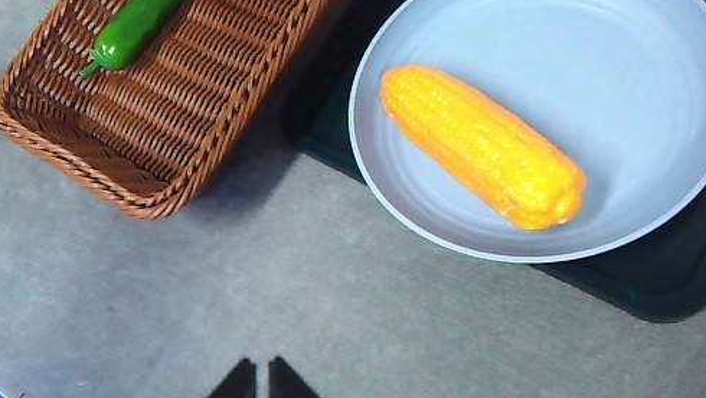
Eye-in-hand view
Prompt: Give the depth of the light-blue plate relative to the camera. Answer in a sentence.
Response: The distance between the lens and the light-blue plate is 38.4 cm.

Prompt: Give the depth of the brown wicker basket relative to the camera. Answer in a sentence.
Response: The distance between the lens and the brown wicker basket is 47.7 cm.

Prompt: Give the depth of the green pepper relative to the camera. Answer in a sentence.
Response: The distance between the lens and the green pepper is 48.1 cm.

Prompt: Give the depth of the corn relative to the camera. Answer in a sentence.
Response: The distance between the lens and the corn is 33.9 cm.

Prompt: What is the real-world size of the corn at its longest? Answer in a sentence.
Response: Physically, the corn is about 13.2 cm in length.

